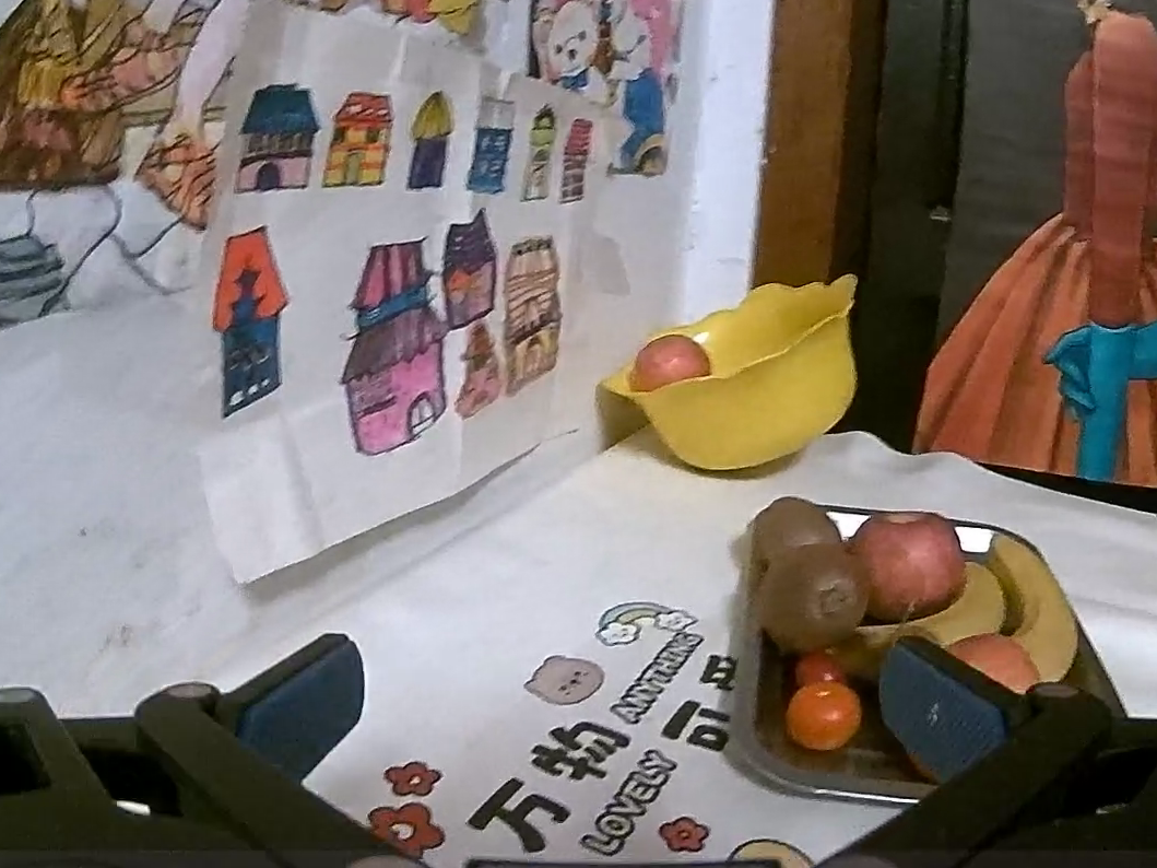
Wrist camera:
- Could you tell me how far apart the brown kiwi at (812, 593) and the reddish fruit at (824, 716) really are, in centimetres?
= 6.4
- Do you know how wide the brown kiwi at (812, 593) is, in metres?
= 0.055
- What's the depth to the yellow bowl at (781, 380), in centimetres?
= 58.4
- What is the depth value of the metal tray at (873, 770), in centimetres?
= 32.3
